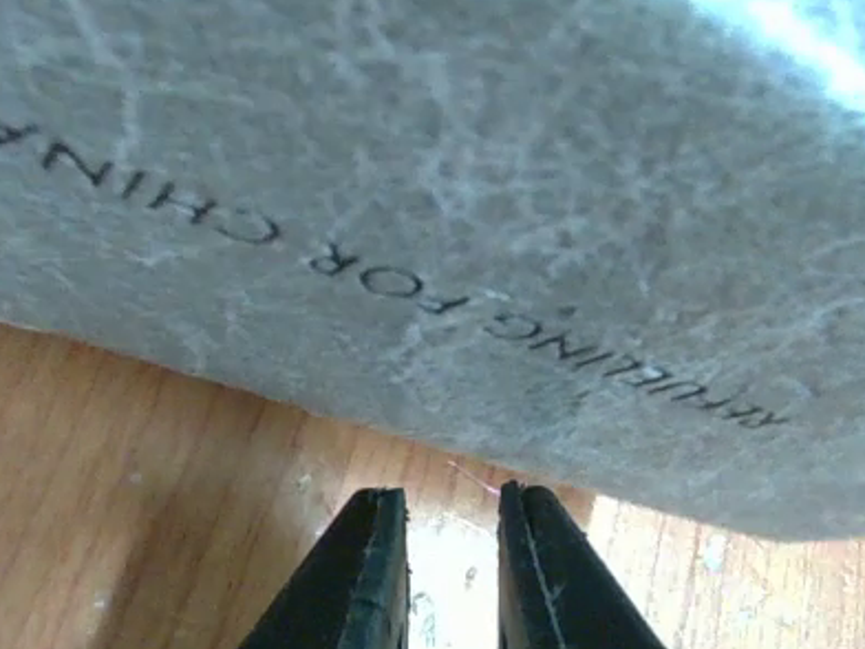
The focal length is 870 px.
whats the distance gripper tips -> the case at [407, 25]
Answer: ~2.8 in
